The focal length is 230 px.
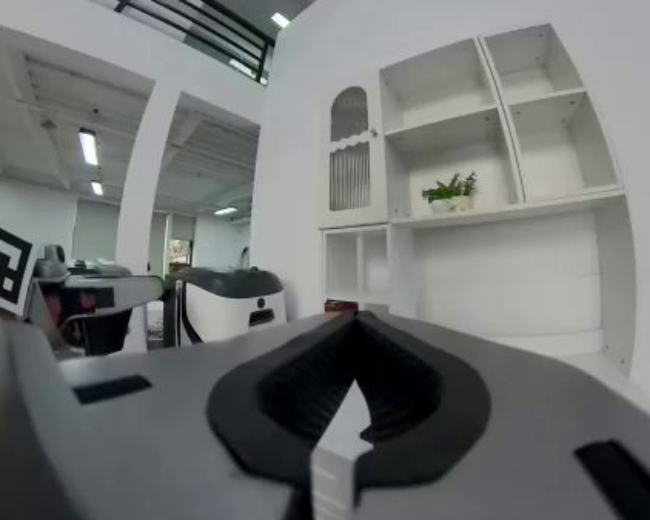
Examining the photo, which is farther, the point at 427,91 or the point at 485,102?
the point at 427,91

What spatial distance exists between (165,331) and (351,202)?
4.352 feet

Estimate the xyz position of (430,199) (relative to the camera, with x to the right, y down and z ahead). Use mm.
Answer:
(331, -183, 663)

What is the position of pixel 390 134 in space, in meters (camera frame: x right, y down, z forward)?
(0.221, -0.426, 0.694)

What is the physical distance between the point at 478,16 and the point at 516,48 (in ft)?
1.574

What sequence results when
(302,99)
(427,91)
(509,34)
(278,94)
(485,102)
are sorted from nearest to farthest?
1. (509,34)
2. (485,102)
3. (427,91)
4. (302,99)
5. (278,94)

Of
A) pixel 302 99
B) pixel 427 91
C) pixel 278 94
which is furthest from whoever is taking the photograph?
pixel 278 94

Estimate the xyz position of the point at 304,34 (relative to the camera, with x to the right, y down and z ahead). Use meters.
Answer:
(-0.273, -2.036, 1.520)

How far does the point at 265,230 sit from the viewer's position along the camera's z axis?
1.691 metres

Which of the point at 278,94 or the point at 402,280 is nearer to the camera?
the point at 402,280

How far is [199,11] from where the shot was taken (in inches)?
55.34

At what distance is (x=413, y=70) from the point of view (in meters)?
0.663

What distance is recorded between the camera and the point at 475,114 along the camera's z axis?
0.519 m

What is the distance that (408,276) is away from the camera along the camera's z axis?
82.3 cm

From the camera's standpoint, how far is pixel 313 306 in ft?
4.431

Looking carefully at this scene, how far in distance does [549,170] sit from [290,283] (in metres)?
1.440

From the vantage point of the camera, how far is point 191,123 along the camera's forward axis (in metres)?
1.980

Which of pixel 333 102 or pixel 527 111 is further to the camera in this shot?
pixel 333 102

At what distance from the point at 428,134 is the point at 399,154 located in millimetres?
155

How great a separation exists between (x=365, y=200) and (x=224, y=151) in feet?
8.829

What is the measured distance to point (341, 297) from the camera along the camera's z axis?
83.6cm

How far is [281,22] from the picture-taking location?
2.884 m

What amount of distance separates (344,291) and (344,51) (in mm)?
1550
